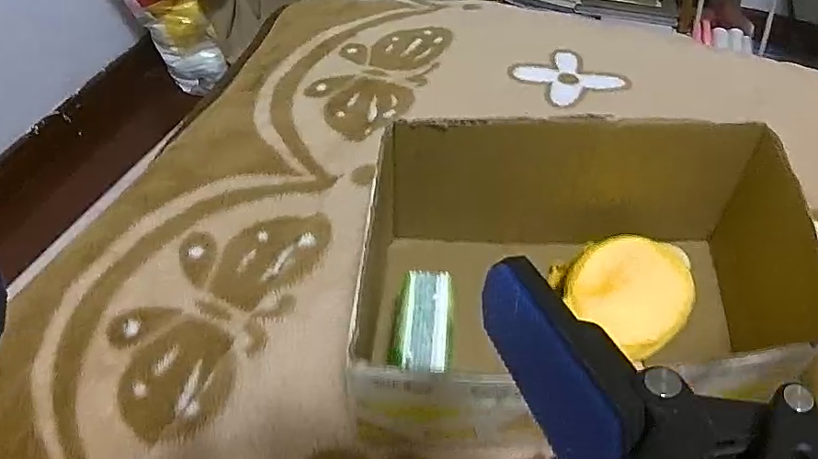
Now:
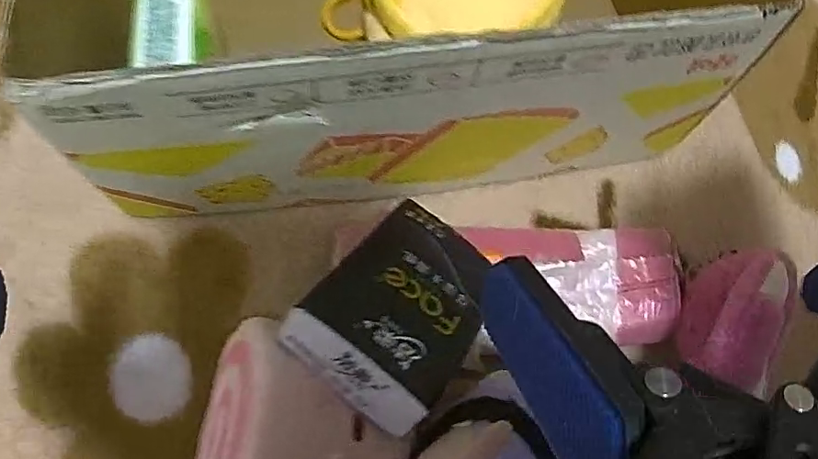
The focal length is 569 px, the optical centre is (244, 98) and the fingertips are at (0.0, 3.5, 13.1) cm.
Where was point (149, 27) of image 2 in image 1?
[415, 315]
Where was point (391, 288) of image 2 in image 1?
out of view
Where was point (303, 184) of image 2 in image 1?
[496, 435]
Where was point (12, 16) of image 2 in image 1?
[356, 311]
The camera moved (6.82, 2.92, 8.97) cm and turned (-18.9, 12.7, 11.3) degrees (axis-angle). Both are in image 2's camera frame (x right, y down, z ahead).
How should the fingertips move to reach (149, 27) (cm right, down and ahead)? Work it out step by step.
In image 1: (415, 315)
Lens distortion: too large to triangulate
Estimated depth ≈ 20.1 cm
Right of the camera = (x − centre x) × depth ÷ focal length = (149 − 244) × 20.1 ÷ 569 = -3.4 cm
Down from the camera = (y − centre y) × depth ÷ focal length = (27 − 98) × 20.1 ÷ 569 = -2.5 cm
Offset = (right, down, depth) − fingertips = (-3.4, -2.5, 20.1) − (0.0, 3.5, 13.1) = (-3.4, -6.0, 7.0) cm
Between the fingers? no
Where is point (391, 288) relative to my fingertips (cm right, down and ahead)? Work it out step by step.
In image 1: out of view, so can't triangulate
Estimated depth ≈ 14.5 cm
Right of the camera ≈ 4.0 cm
Down from the camera ≈ 5.2 cm
Offset = (right, down, depth) − fingertips = (4.0, 5.2, 14.5) − (0.0, 3.5, 13.1) = (4.0, 1.7, 1.4) cm
Between the fingers? no
